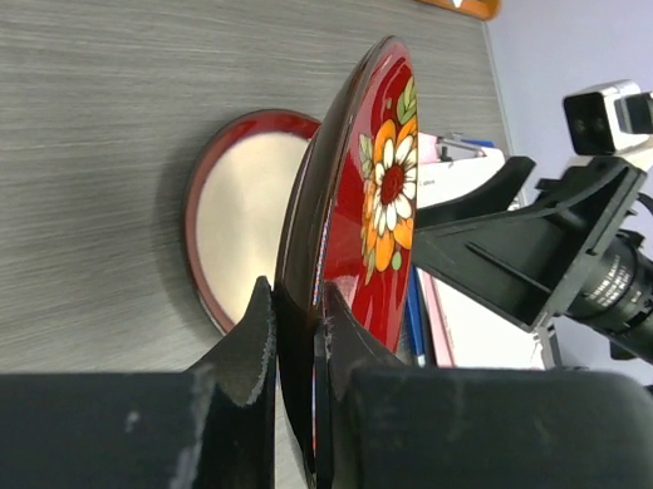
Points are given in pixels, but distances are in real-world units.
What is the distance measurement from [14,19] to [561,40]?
0.662 m

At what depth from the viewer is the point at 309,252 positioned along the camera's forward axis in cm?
11.4

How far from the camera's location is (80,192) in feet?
0.968

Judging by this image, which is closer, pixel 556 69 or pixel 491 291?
pixel 491 291

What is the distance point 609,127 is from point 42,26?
1.126ft

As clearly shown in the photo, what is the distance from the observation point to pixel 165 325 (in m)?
0.322

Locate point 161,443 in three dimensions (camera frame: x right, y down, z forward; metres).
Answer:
(-0.011, 0.013, 0.031)

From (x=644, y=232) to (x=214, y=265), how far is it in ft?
1.912

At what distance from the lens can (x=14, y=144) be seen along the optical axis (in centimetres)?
27.3

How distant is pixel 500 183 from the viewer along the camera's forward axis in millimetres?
328

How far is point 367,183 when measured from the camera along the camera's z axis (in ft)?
0.650

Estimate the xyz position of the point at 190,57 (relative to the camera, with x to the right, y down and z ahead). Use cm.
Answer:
(-10.1, -13.9, 35.8)

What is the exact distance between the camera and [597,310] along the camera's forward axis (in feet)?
0.944

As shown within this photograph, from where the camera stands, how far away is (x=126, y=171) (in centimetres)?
31.6

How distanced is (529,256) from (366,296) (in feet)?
0.322

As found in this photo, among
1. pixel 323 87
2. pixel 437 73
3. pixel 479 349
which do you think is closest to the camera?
pixel 323 87

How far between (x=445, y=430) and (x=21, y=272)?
29.6 centimetres

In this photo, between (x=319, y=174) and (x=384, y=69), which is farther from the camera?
(x=384, y=69)

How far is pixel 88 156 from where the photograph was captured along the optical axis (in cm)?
30.1

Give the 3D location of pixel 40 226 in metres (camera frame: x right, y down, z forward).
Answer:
(-0.165, -0.011, 0.278)

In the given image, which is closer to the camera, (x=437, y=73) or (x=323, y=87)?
(x=323, y=87)

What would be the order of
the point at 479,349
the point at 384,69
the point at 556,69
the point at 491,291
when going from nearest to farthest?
the point at 384,69
the point at 491,291
the point at 479,349
the point at 556,69

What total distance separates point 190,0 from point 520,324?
0.322m
